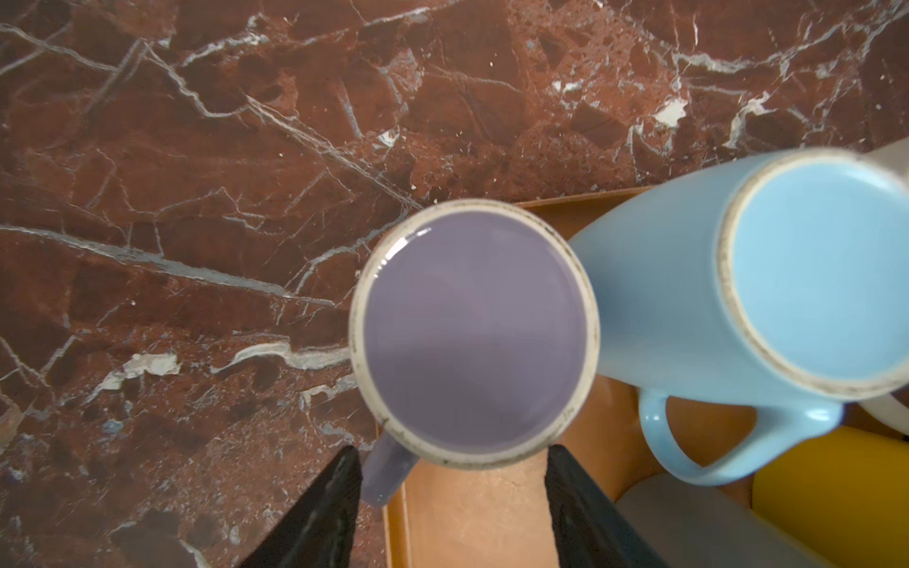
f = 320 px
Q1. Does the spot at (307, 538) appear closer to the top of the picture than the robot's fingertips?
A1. No.

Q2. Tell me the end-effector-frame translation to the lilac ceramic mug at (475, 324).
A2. Looks like 0.007 meters right, 0.036 meters up and 0.017 meters forward.

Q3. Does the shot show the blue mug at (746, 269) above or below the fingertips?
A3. In the shot, the blue mug at (746, 269) is above the fingertips.

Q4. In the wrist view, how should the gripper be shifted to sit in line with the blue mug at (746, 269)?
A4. 0.072 meters right and 0.056 meters up, roughly.

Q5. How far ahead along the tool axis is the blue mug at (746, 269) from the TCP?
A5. About 0.008 meters, forward only.

